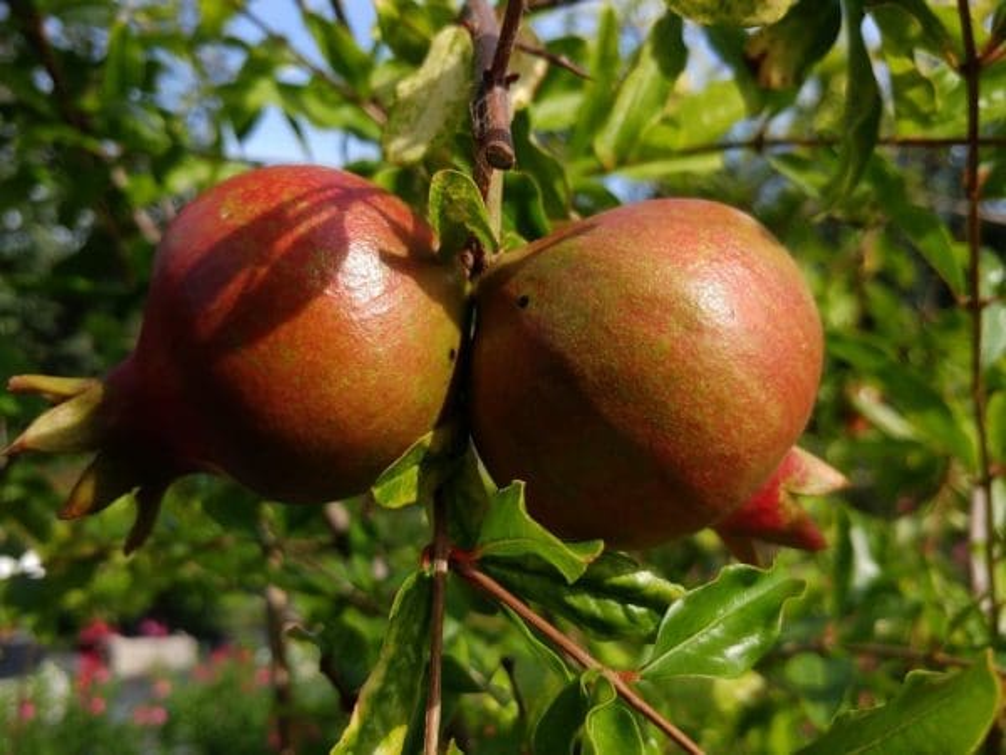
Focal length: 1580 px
Q1. distance camera the pomegranate calyx @ (782, 507)
Answer in centimeters. A rough figure will do. Say it as you would aloud.
A1. Thirty-nine centimetres.

Q2. Please estimate the real-world length of the pomegranate calyx @ (782, 507), taking its longest visible dimension. Answer in centimeters. A rough figure will do. Say it as you would aloud.
A2. Three centimetres.

Q3. How far does the red and green pomegranate @ (651, 374) sit from the pomegranate calyx @ (782, 507)? Answer in centimeters. A rough figure will do. Say it as you would aloud.
A3. Eight centimetres.

Q4. For my lab report, what is the width of the green leaf @ (597, 594)? Answer in centimeters. A rough figure will do. Say it as you would aloud.
A4. Two centimetres.

Q5. 20 centimetres of clearance, enough for the red and green pomegranate @ (651, 374)? Write 1 for yes and 0 for no.
A5. 1

Q6. Guess how far the green leaf @ (597, 594) is from the lens. Answer in centimeters. A rough figure will do. Say it as you would aloud.
A6. Thirty-five centimetres.

